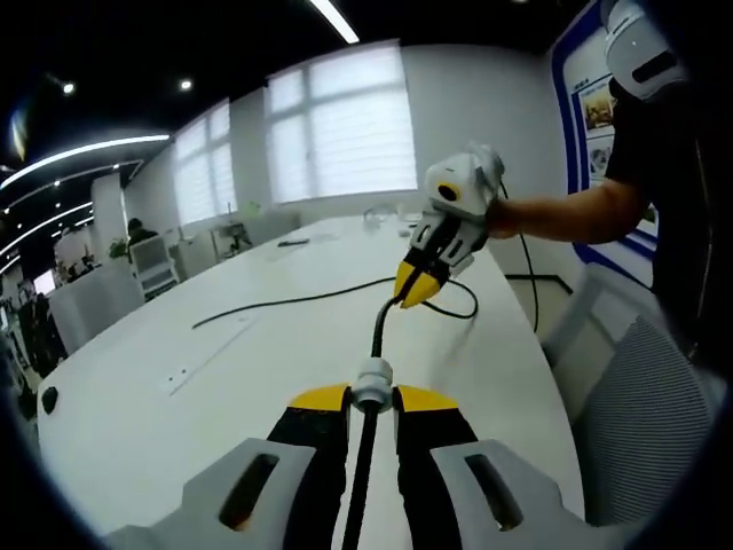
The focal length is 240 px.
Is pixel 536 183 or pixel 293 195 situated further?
pixel 293 195

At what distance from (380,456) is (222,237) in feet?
11.572

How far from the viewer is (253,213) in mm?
3035

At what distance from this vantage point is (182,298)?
26.52 inches

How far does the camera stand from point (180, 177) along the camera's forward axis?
10.649 ft

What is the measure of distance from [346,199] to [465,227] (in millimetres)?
2544

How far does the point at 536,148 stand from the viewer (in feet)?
5.891

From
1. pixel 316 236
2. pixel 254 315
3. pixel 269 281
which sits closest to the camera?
pixel 254 315

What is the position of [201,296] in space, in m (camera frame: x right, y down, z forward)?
(-0.577, 0.064, 0.678)

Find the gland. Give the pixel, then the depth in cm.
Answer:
(370,382), 11.6 cm

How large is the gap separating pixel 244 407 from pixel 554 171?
2902mm

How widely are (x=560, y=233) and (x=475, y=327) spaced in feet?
0.746

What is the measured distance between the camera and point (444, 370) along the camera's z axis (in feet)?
1.062

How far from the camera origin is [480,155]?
213 mm

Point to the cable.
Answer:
[362, 481]

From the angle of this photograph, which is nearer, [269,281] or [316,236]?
[269,281]

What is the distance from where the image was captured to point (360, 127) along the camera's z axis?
2285 mm

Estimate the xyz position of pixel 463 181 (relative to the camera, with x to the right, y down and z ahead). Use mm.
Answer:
(92, -96, 217)

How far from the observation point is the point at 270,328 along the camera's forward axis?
18.70 inches
